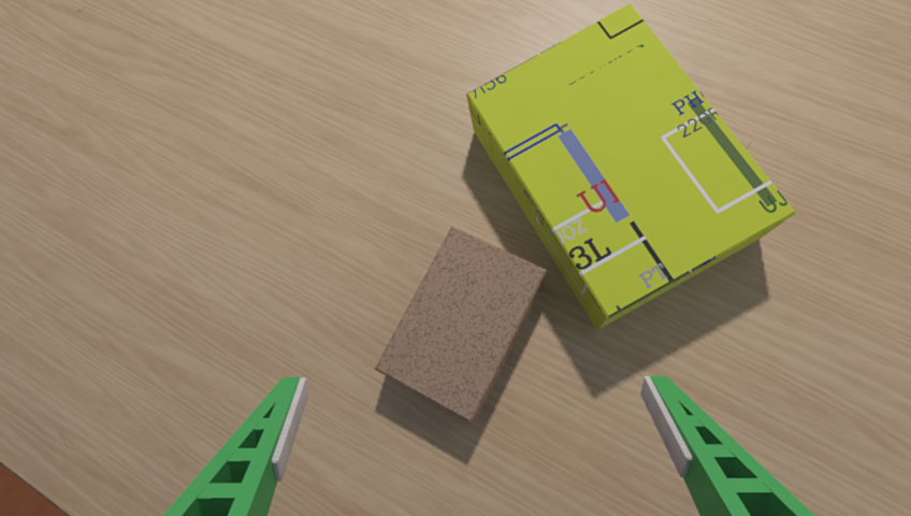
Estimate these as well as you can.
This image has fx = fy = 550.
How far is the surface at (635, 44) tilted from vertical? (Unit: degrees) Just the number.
90
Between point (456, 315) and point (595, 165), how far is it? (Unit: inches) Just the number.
3.1
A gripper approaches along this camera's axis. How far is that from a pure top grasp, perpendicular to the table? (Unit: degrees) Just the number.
16
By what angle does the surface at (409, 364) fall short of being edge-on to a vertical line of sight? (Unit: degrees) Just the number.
90
